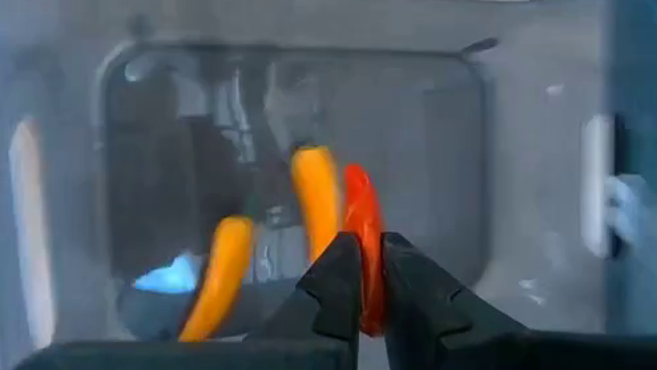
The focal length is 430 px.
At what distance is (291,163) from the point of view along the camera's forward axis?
18.5cm

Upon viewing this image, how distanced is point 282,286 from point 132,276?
6.1cm

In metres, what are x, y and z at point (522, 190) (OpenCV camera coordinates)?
(0.103, 0.003, 0.229)

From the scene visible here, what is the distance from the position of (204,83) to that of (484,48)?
138mm

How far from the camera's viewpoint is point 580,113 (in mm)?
240

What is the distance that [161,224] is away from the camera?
0.170 metres

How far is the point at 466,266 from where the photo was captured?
21.9 centimetres

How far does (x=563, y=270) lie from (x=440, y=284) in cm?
20.4

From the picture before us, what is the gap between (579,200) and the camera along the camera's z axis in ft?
0.802

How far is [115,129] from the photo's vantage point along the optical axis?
0.528 feet

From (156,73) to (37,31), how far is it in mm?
41

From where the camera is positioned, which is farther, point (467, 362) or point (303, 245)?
point (303, 245)

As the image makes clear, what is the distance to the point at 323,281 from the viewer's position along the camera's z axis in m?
0.076

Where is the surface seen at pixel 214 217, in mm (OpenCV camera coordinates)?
(-46, 13, 176)

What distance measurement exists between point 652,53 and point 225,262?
0.557 ft

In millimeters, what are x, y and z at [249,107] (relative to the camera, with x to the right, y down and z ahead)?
(-32, -32, 177)

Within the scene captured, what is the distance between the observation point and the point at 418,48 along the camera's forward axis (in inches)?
7.94

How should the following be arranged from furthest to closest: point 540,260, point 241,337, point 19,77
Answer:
point 540,260, point 241,337, point 19,77

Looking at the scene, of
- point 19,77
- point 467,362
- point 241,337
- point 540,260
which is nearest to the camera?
point 467,362

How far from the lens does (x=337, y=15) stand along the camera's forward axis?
0.187 metres

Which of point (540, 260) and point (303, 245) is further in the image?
point (540, 260)

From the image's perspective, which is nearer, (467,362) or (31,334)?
(467,362)

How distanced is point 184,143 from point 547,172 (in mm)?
188
